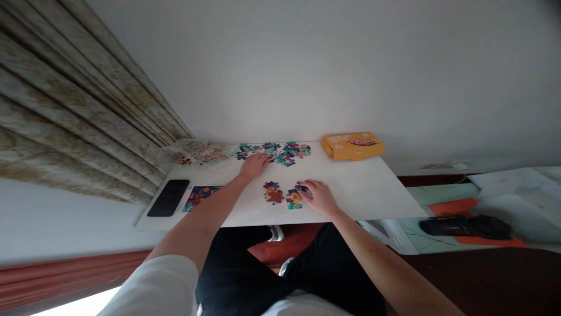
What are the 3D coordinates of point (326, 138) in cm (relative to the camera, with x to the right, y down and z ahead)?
(21.7, -12.2, 61.3)

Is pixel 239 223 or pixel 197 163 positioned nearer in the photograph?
pixel 239 223

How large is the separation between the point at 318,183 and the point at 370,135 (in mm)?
415

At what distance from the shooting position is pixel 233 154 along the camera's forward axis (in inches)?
24.22

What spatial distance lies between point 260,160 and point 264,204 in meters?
0.202

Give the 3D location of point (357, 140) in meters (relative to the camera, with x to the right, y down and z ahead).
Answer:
(0.344, -0.104, 0.594)

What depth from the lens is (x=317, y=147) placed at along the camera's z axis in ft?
2.110

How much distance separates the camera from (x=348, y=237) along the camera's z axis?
34.2cm

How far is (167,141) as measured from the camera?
533mm

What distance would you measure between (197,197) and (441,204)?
1.201 m

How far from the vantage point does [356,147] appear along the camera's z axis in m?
0.571

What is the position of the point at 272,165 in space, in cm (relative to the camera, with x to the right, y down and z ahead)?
(-2.3, 3.9, 57.6)

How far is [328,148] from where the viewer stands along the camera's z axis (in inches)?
23.24

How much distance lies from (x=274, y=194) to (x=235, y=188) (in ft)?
0.450

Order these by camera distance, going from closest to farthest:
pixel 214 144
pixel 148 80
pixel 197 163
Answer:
pixel 148 80, pixel 197 163, pixel 214 144

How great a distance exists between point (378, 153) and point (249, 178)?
21.84 inches

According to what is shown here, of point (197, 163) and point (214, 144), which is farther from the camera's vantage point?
point (214, 144)

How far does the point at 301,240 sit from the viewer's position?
94.3 centimetres

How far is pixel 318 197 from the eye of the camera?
0.416m

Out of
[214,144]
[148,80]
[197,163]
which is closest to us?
[148,80]

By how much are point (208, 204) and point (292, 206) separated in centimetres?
25.9

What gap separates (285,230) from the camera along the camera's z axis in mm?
992
